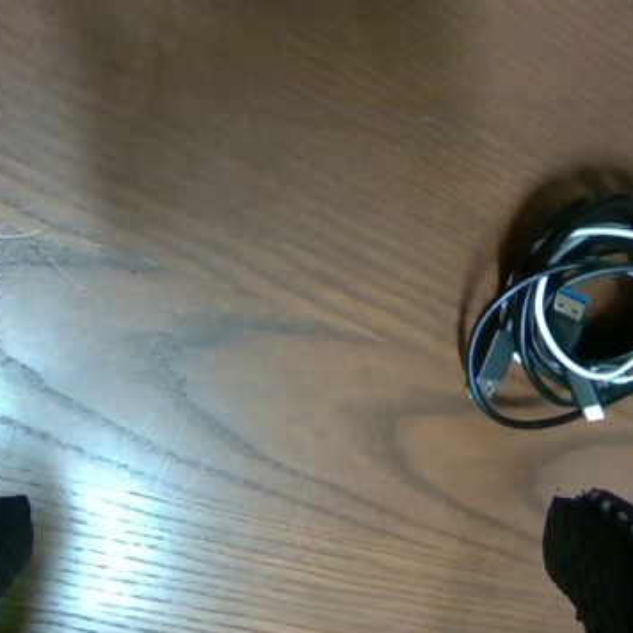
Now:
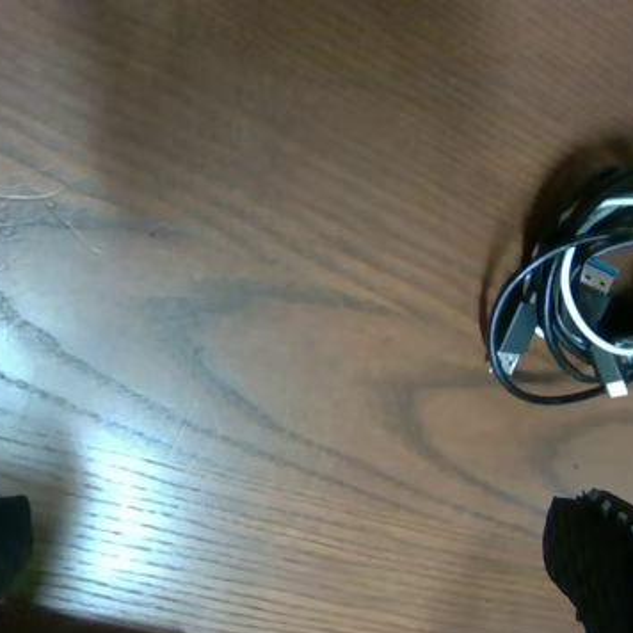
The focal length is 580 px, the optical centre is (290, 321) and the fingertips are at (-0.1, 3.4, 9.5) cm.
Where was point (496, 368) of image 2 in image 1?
[476, 394]
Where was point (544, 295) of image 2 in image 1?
[520, 323]
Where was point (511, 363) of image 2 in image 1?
[490, 389]
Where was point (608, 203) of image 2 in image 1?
[579, 233]
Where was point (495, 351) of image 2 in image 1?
[474, 377]
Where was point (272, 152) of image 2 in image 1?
[252, 188]
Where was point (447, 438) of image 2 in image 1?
[430, 464]
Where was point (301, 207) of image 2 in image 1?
[281, 241]
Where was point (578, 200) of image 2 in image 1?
[551, 229]
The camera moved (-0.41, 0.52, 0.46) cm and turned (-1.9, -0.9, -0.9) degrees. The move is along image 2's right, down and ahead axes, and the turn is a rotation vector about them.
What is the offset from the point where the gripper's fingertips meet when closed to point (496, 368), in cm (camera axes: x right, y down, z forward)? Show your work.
Match in image 1: (476, 394)
Lens distortion: small
With the camera's turn undone = (476, 394) rotated by (1.9, 0.9, 0.9) degrees = (484, 378)
Shift in x = 484 − 496 = -12 px
Pixels from centre = 484 − 290 = 194 px
Depth = (focal length × move right − pixels from centre × move ahead) ÷ shift = (580 × (-0.41) − 194 × 0.46) ÷ (-12) = (-237.8 − 89.24) ÷ (-12) = -327.04 ÷ (-12) = 27.3 cm
Right of the camera = (x − centre x) × depth ÷ focal length = (496 − 290) × 27.3 ÷ 580 = 9.7 cm
Down from the camera = (y − centre y) × depth ÷ focal length = (368 − 321) × 27.3 ÷ 580 = 2.2 cm
From the fingertips = (right, down, depth) − fingertips = (9.7, 2.2, 27.3) − (-0.1, 3.4, 9.5) = (9.8, -1.2, 17.8) cm
Between the fingers? no
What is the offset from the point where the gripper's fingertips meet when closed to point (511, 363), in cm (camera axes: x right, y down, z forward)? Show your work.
Match in image 1: (490, 389)
Lens distortion: small
With the camera's turn undone = (490, 389) rotated by (1.9, 0.9, 0.9) degrees = (499, 373)
Shift in x = 499 − 511 = -12 px
Pixels from centre = 499 − 290 = 209 px
Depth = (focal length × move right − pixels from centre × move ahead) ÷ shift = (580 × (-0.41) − 209 × 0.46) ÷ (-12) = (-237.8 − 96.14) ÷ (-12) = -333.94 ÷ (-12) = 27.8 cm
Right of the camera = (x − centre x) × depth ÷ focal length = (511 − 290) × 27.8 ÷ 580 = 10.6 cm
Down from the camera = (y − centre y) × depth ÷ focal length = (363 − 321) × 27.8 ÷ 580 = 2.0 cm
From the fingertips = (right, down, depth) − fingertips = (10.6, 2.0, 27.8) − (-0.1, 3.4, 9.5) = (10.7, -1.4, 18.3) cm
Between the fingers? no
